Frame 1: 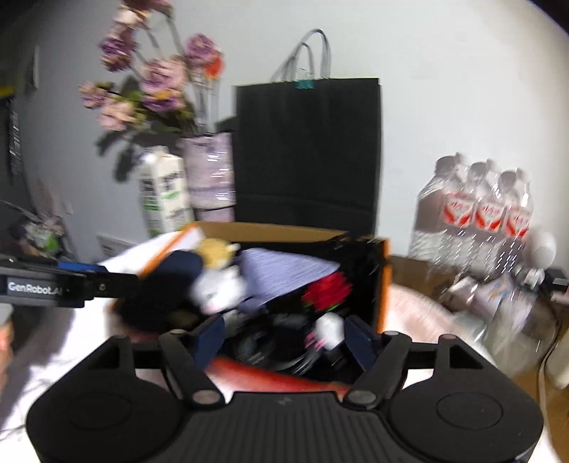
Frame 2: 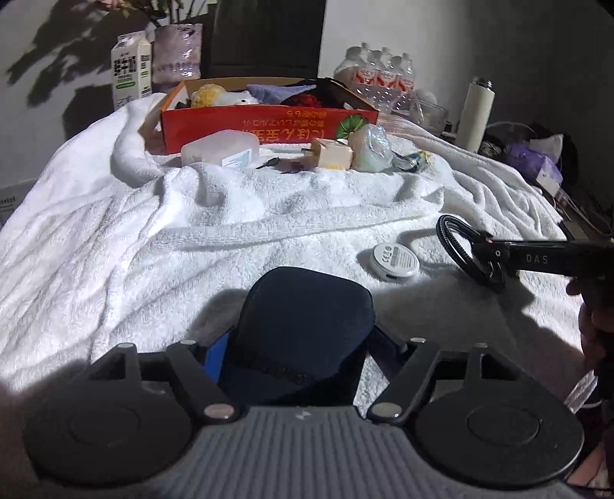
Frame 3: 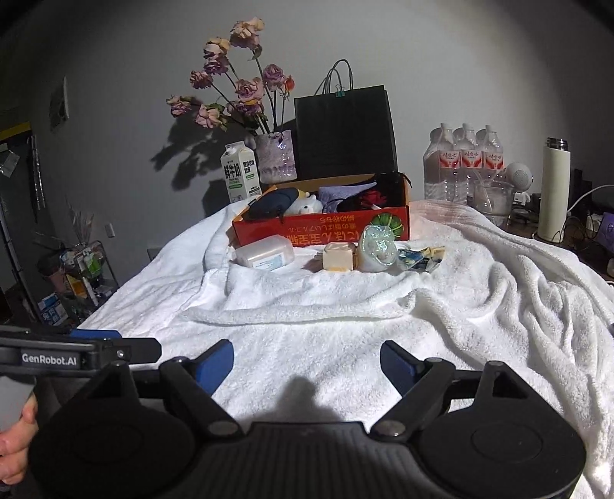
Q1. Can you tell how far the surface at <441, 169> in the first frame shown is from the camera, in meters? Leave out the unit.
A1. 0.394

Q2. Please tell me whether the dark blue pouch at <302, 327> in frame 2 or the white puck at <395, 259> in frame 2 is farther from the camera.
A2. white puck

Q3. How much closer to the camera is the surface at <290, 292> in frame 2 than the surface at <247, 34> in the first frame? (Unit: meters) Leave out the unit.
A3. 0.251

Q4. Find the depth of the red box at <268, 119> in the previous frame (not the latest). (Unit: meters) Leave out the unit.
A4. 0.363

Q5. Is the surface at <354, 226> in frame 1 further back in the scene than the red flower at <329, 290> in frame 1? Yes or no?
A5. Yes

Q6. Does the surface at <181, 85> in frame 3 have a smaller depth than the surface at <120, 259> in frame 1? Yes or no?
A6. No

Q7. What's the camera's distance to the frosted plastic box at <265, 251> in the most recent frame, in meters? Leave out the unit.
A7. 0.451

